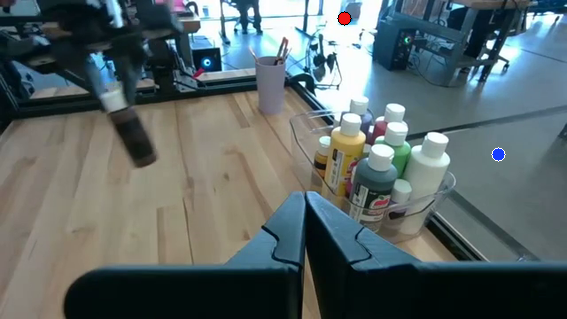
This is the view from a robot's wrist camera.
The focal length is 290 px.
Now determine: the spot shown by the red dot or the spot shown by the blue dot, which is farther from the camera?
It would be the spot shown by the red dot.
